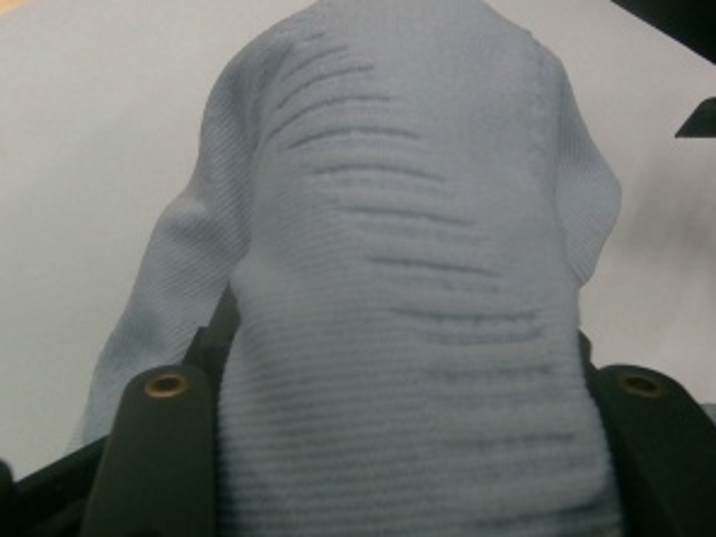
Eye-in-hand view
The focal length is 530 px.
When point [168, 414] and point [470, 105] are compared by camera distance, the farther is point [470, 105].
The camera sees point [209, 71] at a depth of 33 cm.
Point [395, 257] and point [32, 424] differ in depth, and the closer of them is point [395, 257].
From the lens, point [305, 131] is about 8 cm away.
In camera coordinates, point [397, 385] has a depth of 6 cm.
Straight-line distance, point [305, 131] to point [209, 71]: 28 cm.
